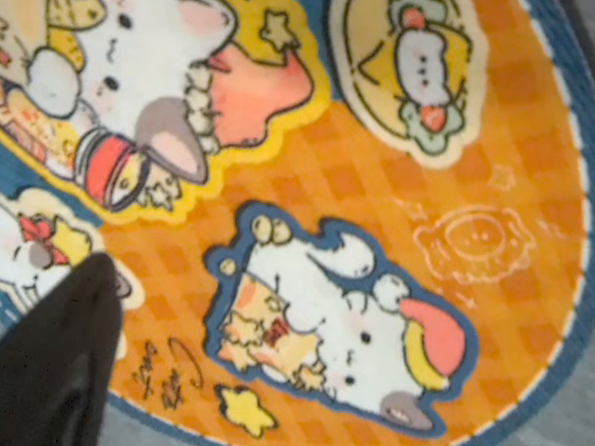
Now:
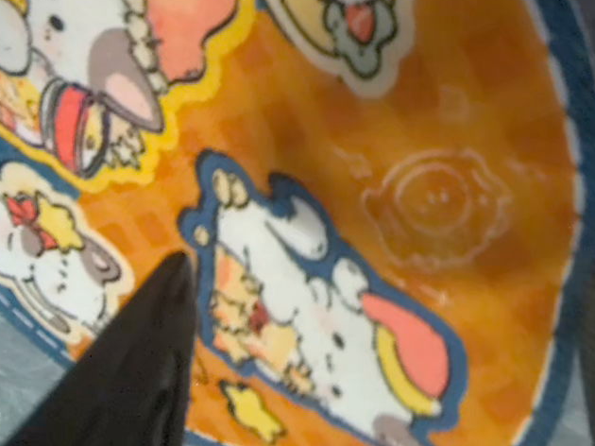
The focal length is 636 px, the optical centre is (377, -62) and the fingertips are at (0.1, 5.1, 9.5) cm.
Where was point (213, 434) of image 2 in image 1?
[198, 429]
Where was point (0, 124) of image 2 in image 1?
[29, 155]
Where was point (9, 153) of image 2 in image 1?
[34, 181]
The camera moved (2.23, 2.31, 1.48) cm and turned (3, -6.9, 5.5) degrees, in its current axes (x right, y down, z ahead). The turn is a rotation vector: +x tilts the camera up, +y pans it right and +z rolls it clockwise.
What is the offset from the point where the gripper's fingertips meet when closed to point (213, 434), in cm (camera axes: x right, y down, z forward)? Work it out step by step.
Match in image 1: (198, 429)
Lens distortion: small
Corrected for the turn = (198, 429) rotated by (-3, 6.9, -5.5) degrees = (322, 484)
Parallax in x = 322 - 213 = 109 px
Pixels from centre = 322 - 377 = -55 px
Depth = (focal length * move right - pixels from centre * move ahead) / parallax = (636 * 2.23 - (-55) * 1.48) / 109 = (1418.28 - (-81.4)) / 109 = 1499.68 / 109 = 13.8 cm
Right of the camera ≈ -3.6 cm
Down from the camera ≈ 10.1 cm
Offset = (right, down, depth) - fingertips = (-3.6, 10.1, 13.8) - (0.1, 5.1, 9.5) = (-3.7, 5.0, 4.3) cm
Is that point where the fingertips would close? no
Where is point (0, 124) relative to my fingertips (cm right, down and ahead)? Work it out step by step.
Match in image 1: (29, 155)
Lens distortion: small
Corrected for the turn = (29, 155) rotated by (-3, 6.9, -5.5) degrees = (140, 208)
Parallax in x = 140 - 0 = 140 px
Pixels from centre = 140 - 377 = -237 px
Depth = (focal length * move right - pixels from centre * move ahead) / parallax = (636 * 2.23 - (-237) * 1.48) / 140 = (1418.28 - (-350.76)) / 140 = 1769.04 / 140 = 12.6 cm
Right of the camera ≈ -7.5 cm
Down from the camera ≈ 3.5 cm
Offset = (right, down, depth) - fingertips = (-7.5, 3.5, 12.6) - (0.1, 5.1, 9.5) = (-7.6, -1.6, 3.1) cm
Is that point where the fingertips would close? no
